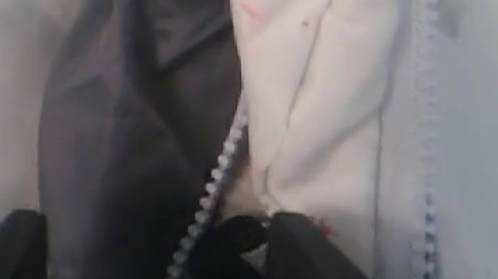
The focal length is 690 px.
Projected onto the approach axis, the distance from the fingertips to the zipper teeth @ (x=220, y=177) comes to 1.1 inches.
Laterally, the zipper teeth @ (x=220, y=177) lies away from the gripper tips by 0.5 inches right.
